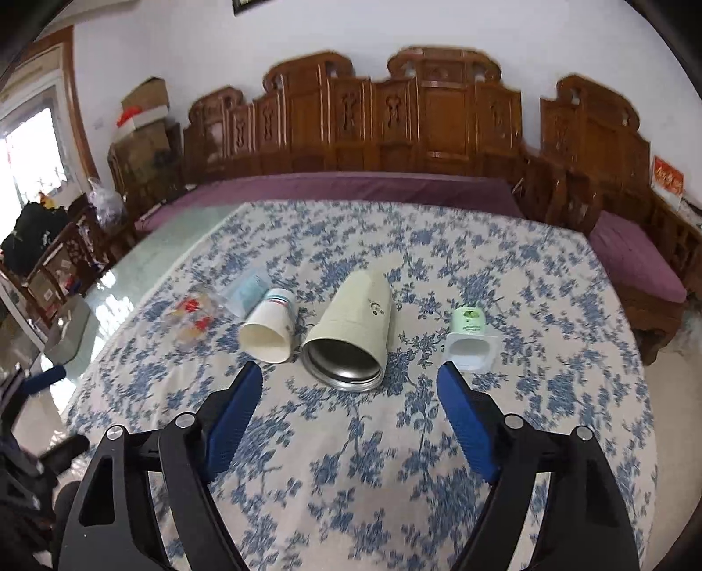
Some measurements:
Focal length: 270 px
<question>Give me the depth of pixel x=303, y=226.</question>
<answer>Estimated at 60.8 cm.</answer>
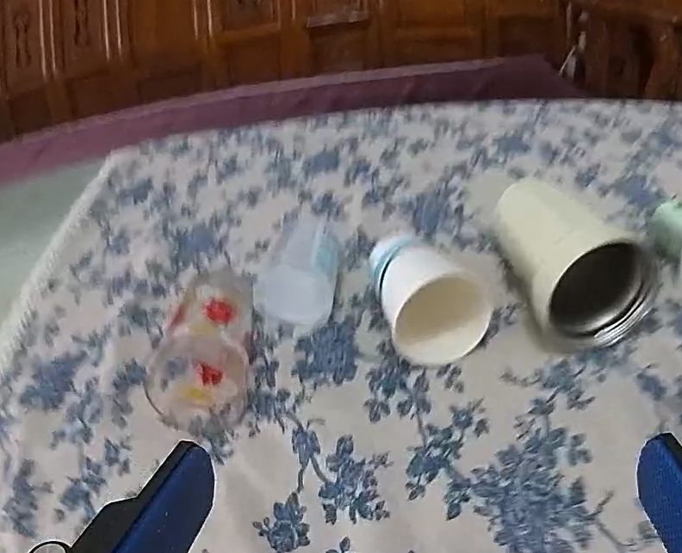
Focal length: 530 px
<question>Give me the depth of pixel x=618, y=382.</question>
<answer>Estimated at 31.9 cm.</answer>
